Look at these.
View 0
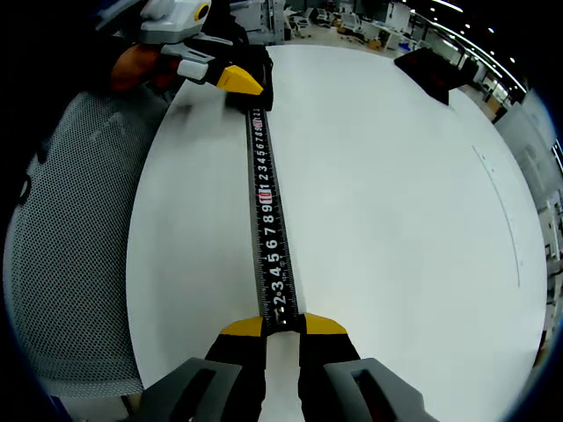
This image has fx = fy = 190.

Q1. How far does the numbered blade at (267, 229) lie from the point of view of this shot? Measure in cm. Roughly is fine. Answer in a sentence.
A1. The numbered blade at (267, 229) lies at roughly 13 centimeters from the camera.

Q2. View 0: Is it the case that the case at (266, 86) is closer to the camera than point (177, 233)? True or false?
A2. False

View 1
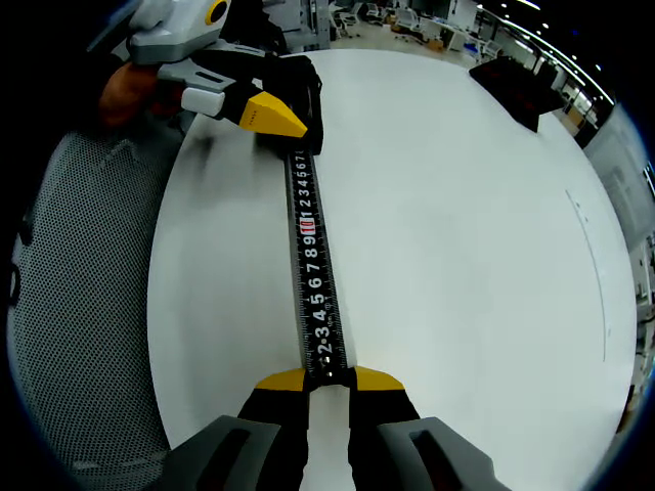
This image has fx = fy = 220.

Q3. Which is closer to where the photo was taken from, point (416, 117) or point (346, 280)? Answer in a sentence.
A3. Point (416, 117) and point (346, 280) differ in depth, and the closer of them is point (346, 280).

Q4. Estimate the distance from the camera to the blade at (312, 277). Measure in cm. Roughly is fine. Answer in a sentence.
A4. The blade at (312, 277) lies at roughly 12 centimeters from the camera.

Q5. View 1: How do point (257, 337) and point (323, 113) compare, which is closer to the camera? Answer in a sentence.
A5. Point (257, 337) and point (323, 113) differ in depth, and the closer of them is point (257, 337).

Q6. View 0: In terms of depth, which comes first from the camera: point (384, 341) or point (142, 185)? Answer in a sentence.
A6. When point (384, 341) and point (142, 185) are compared by distance to the camera, the closer is point (384, 341).

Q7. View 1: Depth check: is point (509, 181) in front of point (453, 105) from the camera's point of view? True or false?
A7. True

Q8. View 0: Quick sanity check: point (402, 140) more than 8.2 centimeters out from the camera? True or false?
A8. True

